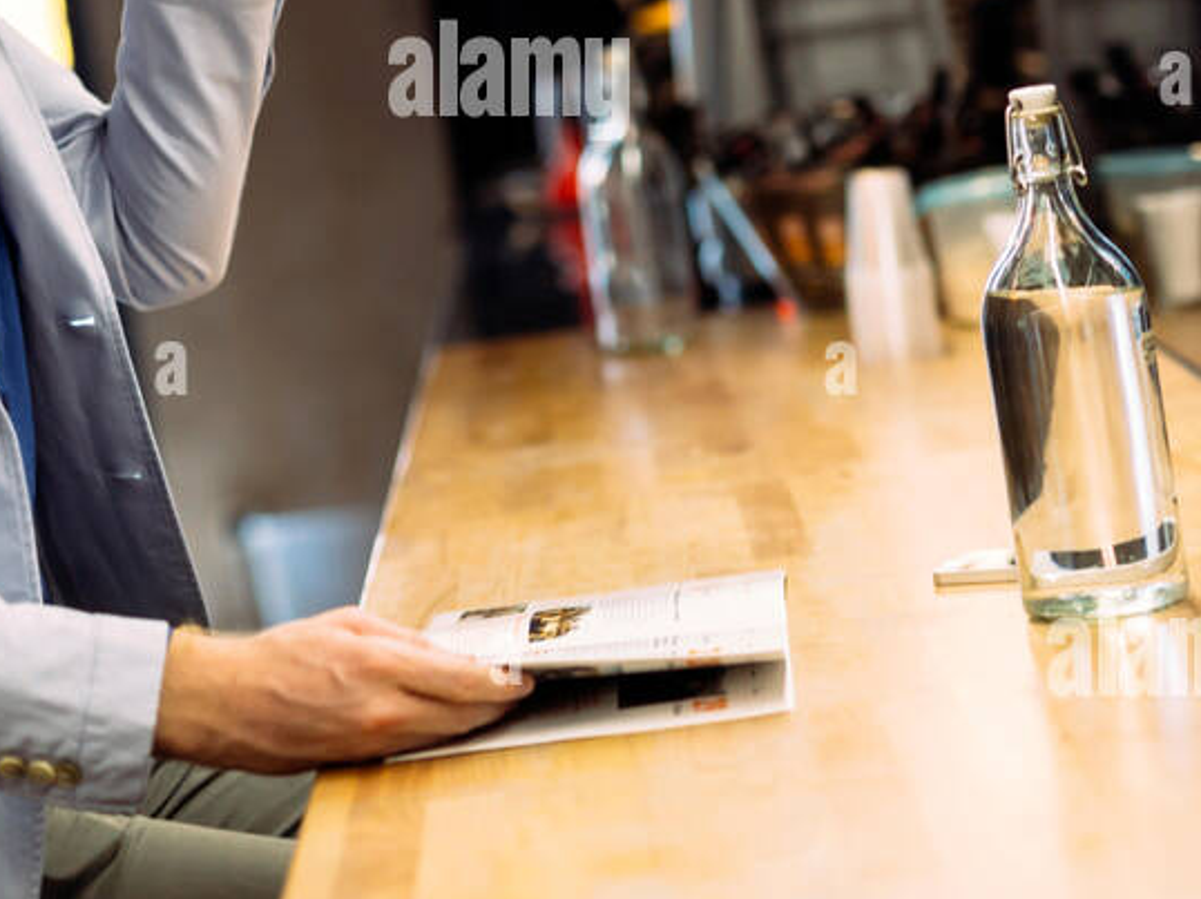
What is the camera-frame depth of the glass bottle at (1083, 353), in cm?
127.5
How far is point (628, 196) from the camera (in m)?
2.637
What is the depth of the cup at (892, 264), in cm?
228.1
